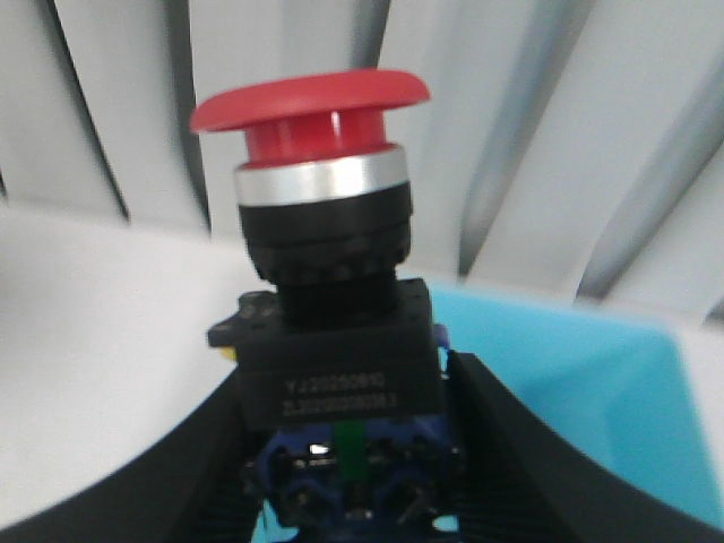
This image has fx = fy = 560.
Q: Kindly provide the distance between the spot at 70,265 and the box @ 577,368. A rough figure will do. Answer in a sentence.
A: My estimate is 43 centimeters.
Q: The box @ 577,368 is how far from the camera? A rough figure will do. Tell me briefly.
A: 41 centimeters, roughly.
Q: Next, the distance between the red cap @ 311,100 and the spot at 652,258. A rough figure will do. Answer in a sentence.
A: They're about 45 centimeters apart.
Q: i need the depth for the red cap @ 311,100
A rough figure will do. Tell me briefly.
A: Somewhere near 8 centimeters.
Q: how far between the spot at 617,174 and the spot at 508,514
A rough figure will do. Answer in a sentence.
A: I'd say 36 centimeters.
Q: Does the spot at 28,208 lie beyond 20 centimeters of the camera? Yes or no?
A: yes
